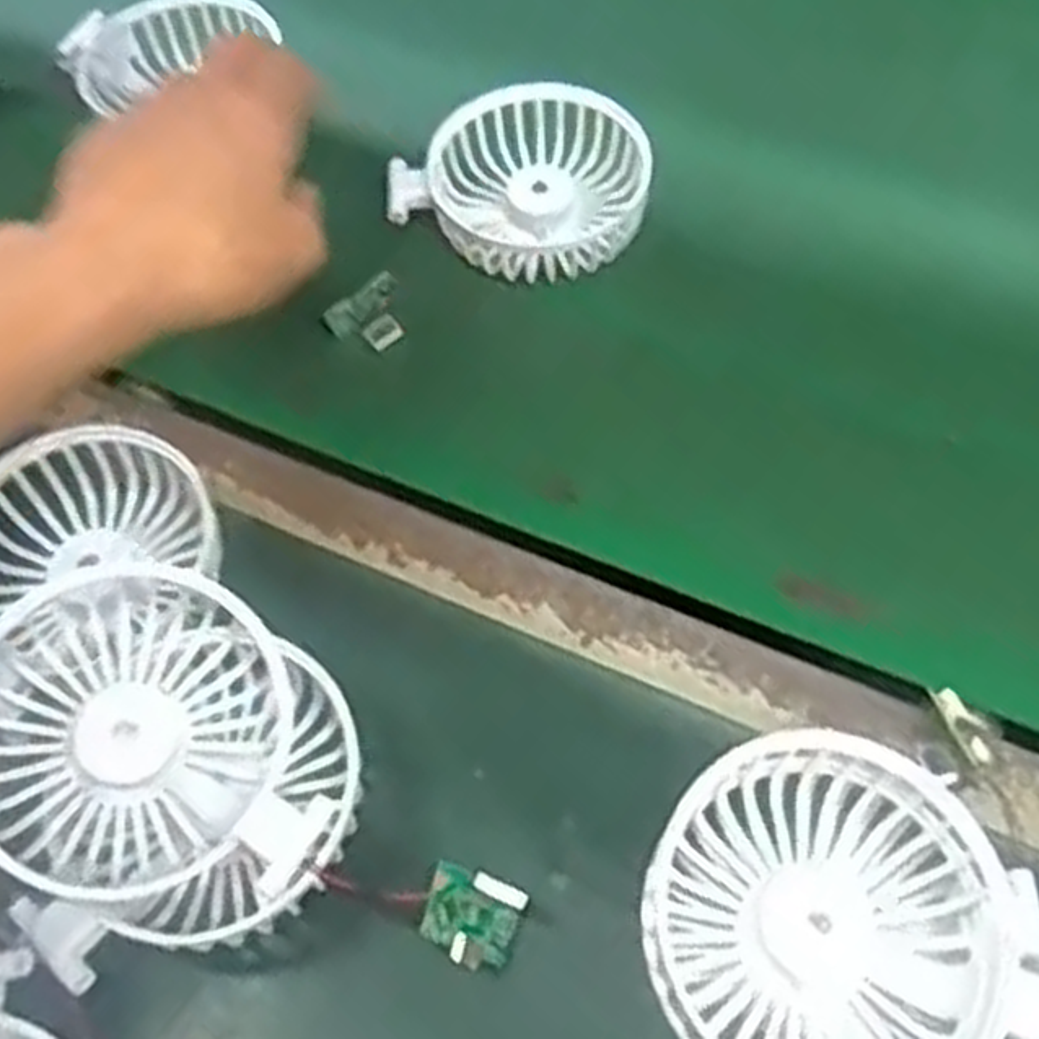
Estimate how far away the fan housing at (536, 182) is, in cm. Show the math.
Endpoints: (386, 182), (652, 182)
Actual span ≈ 11.0 cm
Span in pixels = 652 - 386 = 266 px
Focal length ≈ 1270 px
Distance = focal length * actual span / span in pixels = 1270 * 11.0 / 266 = 52.5 cm
